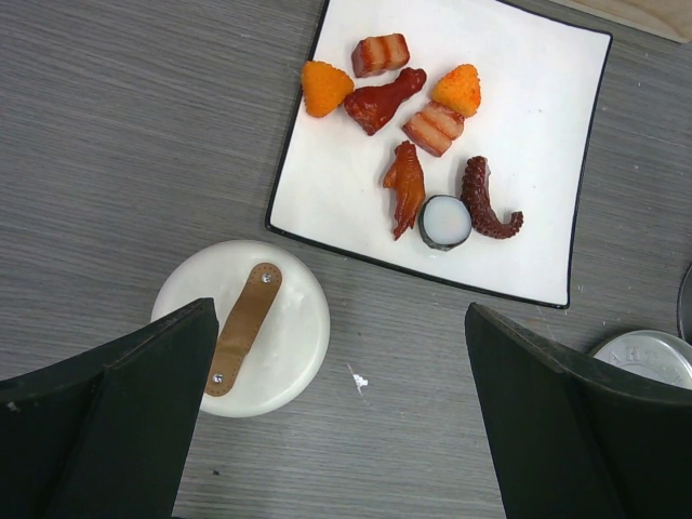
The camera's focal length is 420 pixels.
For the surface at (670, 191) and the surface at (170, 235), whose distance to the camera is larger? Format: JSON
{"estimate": "surface at (670, 191)"}
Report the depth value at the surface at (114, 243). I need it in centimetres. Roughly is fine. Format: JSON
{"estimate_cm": 26}
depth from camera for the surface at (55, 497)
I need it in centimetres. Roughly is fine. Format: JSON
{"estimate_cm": 7}
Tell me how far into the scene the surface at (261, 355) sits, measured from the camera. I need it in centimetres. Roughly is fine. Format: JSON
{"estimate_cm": 25}
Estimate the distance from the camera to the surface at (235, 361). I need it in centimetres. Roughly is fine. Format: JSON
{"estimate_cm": 24}
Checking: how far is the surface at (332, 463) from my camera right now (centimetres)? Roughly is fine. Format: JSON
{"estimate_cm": 28}
